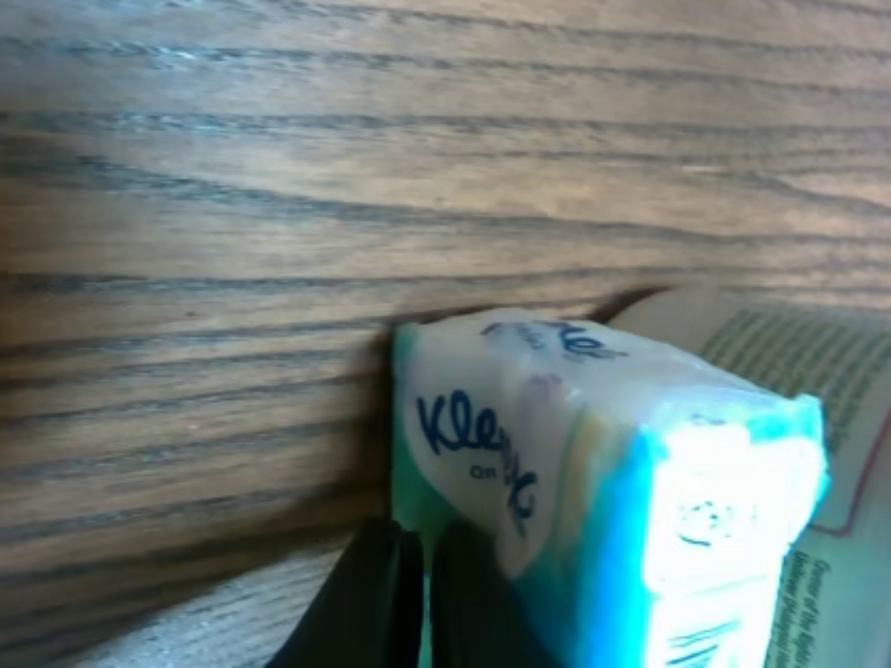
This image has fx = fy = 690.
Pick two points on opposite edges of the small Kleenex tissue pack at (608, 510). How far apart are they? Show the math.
Real size ≈ 5.1 cm
Endpoints: (394, 438), (777, 567)
Size in pixels = √((777 − 394)² + (567 − 438)²) = 404 px
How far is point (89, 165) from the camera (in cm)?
7.7
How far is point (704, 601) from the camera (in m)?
0.07
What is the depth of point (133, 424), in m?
0.09
